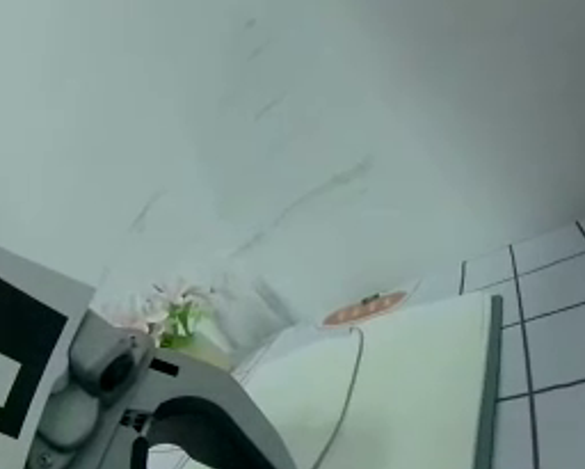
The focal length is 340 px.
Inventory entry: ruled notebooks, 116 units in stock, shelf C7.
(1) how far away is the surface at (554,193) from the book near (405,403)
Tell me briefly.
Solution: About 24.9 centimetres, straight-line.
(2) Depth to the surface at (554,193), please. Tell me briefly.
Solution: The camera is 27.8 centimetres from the surface at (554,193).
(3) Identify the one closer to the camera: the surface at (220,451) or the surface at (577,74). Tell me briefly.
Solution: The surface at (220,451) is closest.
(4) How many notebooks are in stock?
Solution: 116 units
(5) Tell me which of the book near (405,403) and the surface at (188,326) sits nearer to the lens. Tell me briefly.
Solution: The book near (405,403) is closer.
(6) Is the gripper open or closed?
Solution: I can't tell, as only part of the gripper is in view.
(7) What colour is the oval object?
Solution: Orange-pink
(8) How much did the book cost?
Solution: Can't tell from the photo
